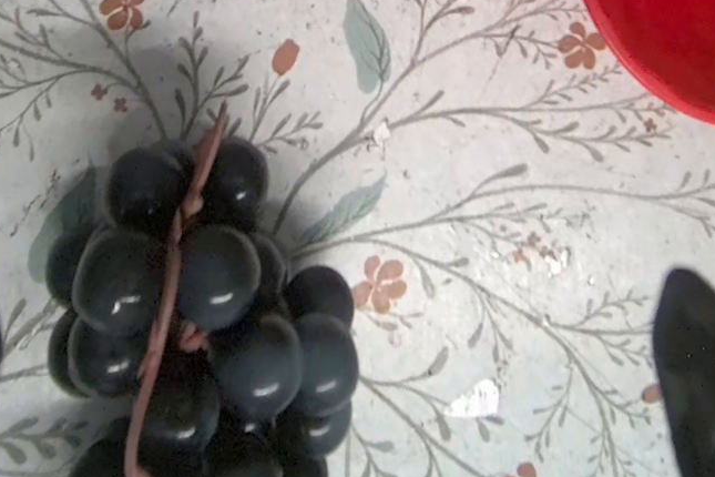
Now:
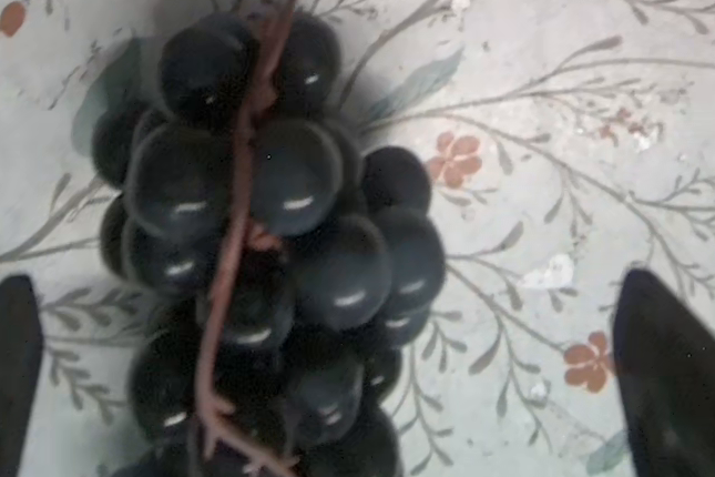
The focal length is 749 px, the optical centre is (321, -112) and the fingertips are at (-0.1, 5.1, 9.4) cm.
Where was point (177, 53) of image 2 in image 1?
[123, 170]
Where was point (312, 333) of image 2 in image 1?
[234, 431]
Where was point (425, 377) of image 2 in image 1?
out of view
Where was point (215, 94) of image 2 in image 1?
[155, 206]
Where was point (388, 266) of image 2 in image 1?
[300, 359]
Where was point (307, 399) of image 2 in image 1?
out of view
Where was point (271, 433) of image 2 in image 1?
out of view
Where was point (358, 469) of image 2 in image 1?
out of view
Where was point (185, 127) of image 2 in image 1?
[126, 231]
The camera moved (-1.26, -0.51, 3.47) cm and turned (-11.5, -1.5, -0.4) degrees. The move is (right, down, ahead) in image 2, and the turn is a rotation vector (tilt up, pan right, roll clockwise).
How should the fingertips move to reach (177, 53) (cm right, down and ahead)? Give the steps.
In image 1: (123, 170)
Lens distortion: small, but non-square pixels can throw off triangulation
Estimated depth ≈ 14.0 cm
Right of the camera ≈ -2.7 cm
Down from the camera ≈ 2.9 cm
Offset = (right, down, depth) - fingertips = (-2.7, 2.9, 14.0) - (-0.1, 5.1, 9.4) = (-2.6, -2.2, 4.6) cm
Between the fingers? no
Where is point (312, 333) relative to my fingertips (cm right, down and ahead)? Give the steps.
In image 1: (234, 431)
Lens distortion: small
With the camera's turn undone = (234, 431) rotated by (11.5, 1.5, 0.4) degrees = (260, 227)
Shift in y = 227 - 333 = -106 px
Pixels from centre = 227 - (-112) = 339 px
Depth = (focal length · move down - pixels from centre · move ahead) / shift = (749 · (-0.51) - 339 · 3.47) / (-106) = (-381.99 - 1176.33) / (-106) = -1558.32 / (-106) = 14.7 cm
Right of the camera ≈ -0.2 cm
Down from the camera ≈ 8.2 cm
Offset = (right, down, depth) - fingertips = (-0.2, 8.2, 14.7) - (-0.1, 5.1, 9.4) = (-0.1, 3.1, 5.3) cm
Between the fingers? no
